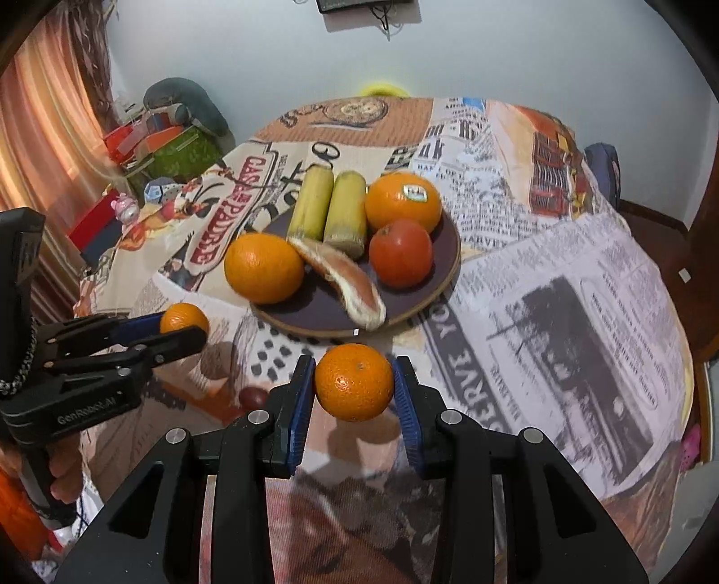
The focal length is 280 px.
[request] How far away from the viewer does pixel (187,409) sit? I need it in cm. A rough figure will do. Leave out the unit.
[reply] 18
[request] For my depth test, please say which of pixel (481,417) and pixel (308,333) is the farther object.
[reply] pixel (308,333)
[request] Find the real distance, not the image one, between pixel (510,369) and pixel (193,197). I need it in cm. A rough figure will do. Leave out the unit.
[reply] 45
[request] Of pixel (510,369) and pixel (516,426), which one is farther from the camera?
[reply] pixel (510,369)
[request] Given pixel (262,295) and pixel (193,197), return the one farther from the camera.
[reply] pixel (193,197)
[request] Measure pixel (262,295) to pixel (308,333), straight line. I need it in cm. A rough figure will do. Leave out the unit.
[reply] 4
